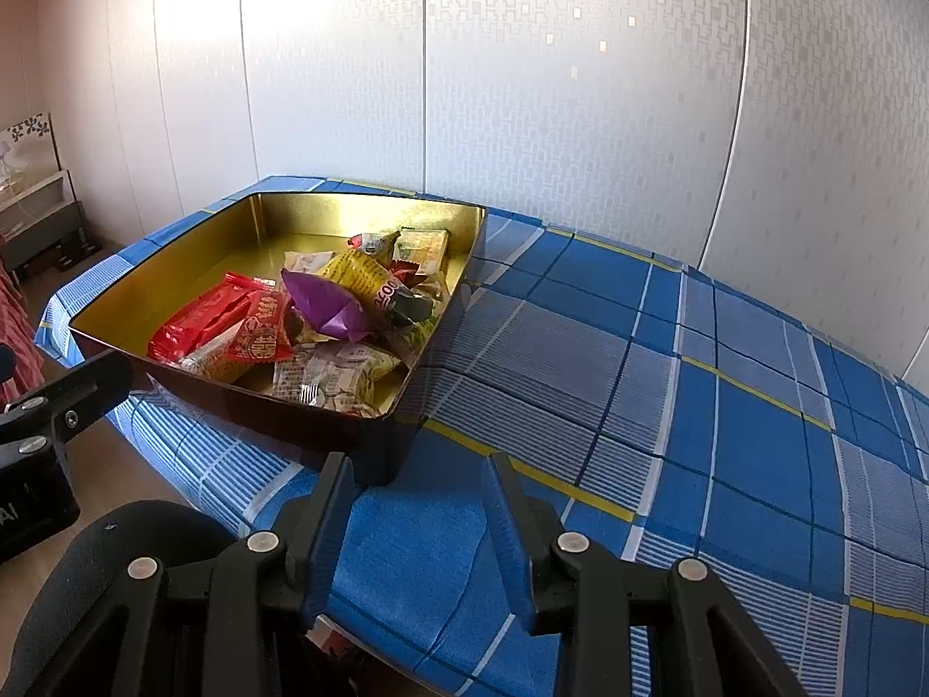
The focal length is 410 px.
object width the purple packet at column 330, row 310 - 2.8 cm
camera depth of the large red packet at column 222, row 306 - 29.2 cm
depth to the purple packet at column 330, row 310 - 23.3 cm
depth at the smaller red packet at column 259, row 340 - 21.5 cm
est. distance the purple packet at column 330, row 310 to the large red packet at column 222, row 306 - 11.6 cm
